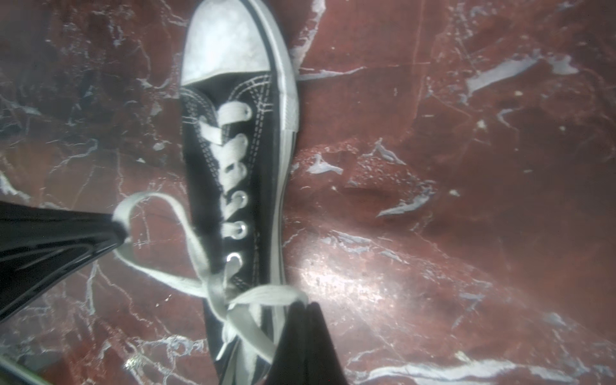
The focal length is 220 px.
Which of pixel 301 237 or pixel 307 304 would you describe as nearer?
pixel 307 304

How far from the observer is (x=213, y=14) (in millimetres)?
130

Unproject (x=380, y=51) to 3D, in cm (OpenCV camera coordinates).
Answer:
(5.1, -8.4, 14.1)

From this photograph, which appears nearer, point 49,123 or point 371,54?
point 371,54

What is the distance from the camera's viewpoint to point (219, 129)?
13.2cm

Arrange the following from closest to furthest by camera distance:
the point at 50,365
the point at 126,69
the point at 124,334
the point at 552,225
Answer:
1. the point at 552,225
2. the point at 126,69
3. the point at 124,334
4. the point at 50,365

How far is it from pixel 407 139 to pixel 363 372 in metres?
0.162

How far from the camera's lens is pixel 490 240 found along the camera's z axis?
0.435ft

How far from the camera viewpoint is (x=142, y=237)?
0.220m

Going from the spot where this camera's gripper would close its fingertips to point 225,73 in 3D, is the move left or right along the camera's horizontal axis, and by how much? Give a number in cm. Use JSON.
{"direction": "left", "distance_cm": 4.6}

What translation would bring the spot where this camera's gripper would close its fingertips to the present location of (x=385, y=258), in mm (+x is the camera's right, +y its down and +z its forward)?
(58, -6, 56)

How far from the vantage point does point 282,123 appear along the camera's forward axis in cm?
13.8

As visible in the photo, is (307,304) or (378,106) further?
(378,106)

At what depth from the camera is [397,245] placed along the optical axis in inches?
5.85

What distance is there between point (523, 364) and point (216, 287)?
0.191m

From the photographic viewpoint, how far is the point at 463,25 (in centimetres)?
12.7

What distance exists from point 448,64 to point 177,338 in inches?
12.31

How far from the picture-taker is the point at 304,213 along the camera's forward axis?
6.55 inches

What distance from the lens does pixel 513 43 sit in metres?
0.121

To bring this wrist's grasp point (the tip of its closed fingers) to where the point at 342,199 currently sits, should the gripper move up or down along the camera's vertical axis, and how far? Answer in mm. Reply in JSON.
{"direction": "up", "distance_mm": 44}

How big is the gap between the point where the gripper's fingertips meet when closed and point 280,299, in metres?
0.015

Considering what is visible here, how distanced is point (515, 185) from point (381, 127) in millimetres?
83

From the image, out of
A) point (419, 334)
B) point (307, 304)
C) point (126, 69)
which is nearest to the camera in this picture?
point (307, 304)

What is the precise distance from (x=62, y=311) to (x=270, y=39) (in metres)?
0.392

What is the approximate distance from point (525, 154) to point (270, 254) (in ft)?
0.539

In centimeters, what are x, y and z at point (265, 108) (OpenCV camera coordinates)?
(-2.2, -4.6, 13.0)

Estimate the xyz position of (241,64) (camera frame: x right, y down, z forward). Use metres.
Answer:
(-0.035, -0.067, 0.125)
